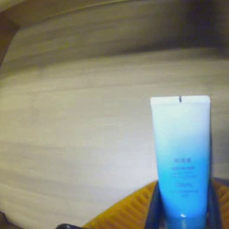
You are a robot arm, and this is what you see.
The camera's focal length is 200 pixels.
Tell me the depth offset from pixel column 190, row 31 to pixel column 26, row 63.
4.8 centimetres, approximately.
What's the z-distance of pixel column 102, row 32 from the camera?
About 19.2 centimetres.
Under 40 centimetres from the camera, pixel column 124, row 51?
Yes.
Estimate the real-world distance between pixel column 192, row 119 and pixel column 26, row 63.
They're about 19.9 centimetres apart.
